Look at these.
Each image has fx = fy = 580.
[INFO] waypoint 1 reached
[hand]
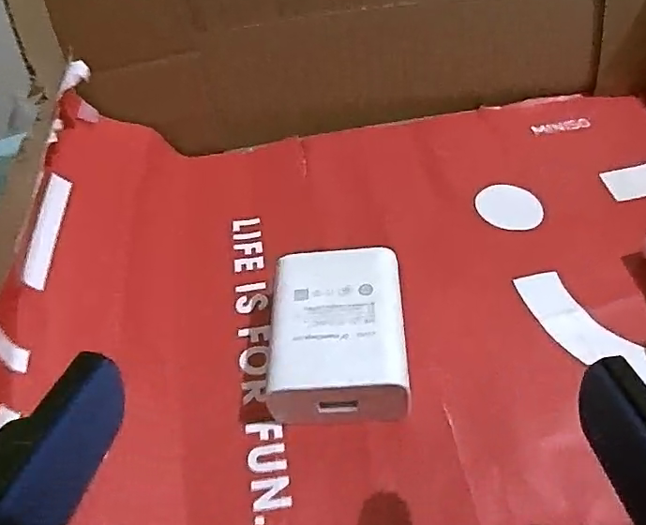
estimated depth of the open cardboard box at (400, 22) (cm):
26
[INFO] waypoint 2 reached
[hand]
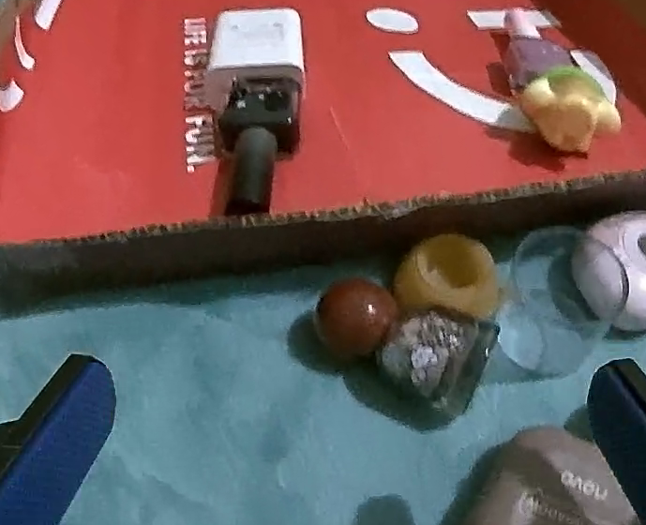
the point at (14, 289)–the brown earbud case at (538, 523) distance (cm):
18
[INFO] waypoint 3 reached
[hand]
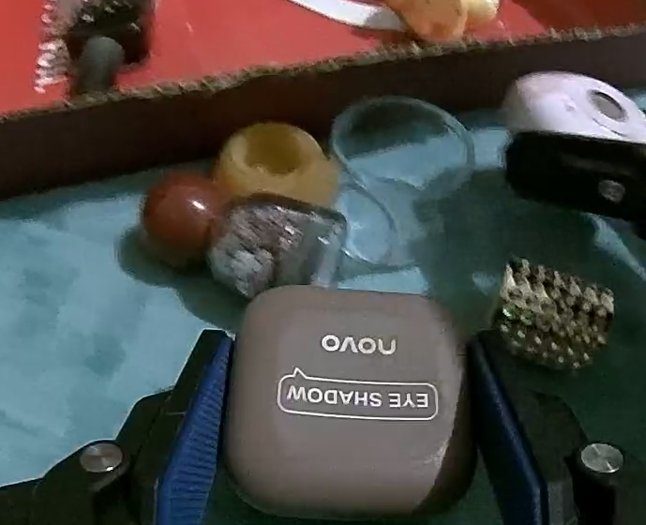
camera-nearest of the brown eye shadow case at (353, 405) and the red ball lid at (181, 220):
brown eye shadow case
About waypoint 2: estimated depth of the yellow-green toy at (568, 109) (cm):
22
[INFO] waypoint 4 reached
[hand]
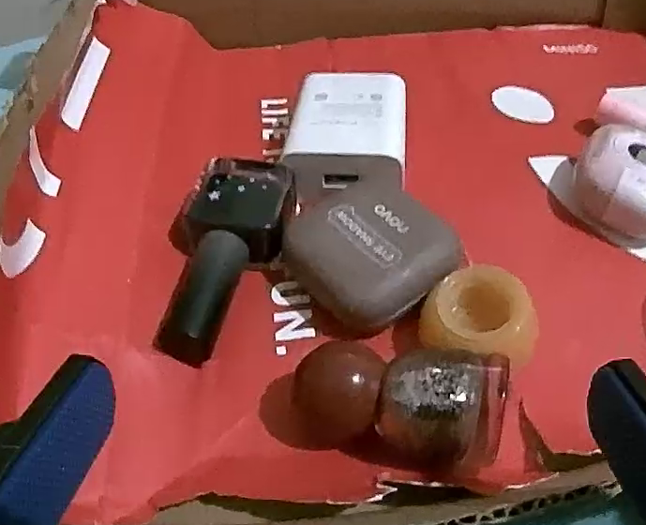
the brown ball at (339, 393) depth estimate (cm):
14
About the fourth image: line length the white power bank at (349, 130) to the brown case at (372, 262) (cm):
6
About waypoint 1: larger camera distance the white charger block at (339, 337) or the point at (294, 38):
point at (294, 38)
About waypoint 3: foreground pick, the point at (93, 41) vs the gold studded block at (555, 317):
gold studded block at (555, 317)
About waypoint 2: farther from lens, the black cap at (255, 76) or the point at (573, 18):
point at (573, 18)
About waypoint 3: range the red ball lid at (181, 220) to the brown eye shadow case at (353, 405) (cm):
7
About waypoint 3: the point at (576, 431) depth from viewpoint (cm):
8
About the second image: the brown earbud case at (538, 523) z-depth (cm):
13
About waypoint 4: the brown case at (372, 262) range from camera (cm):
17
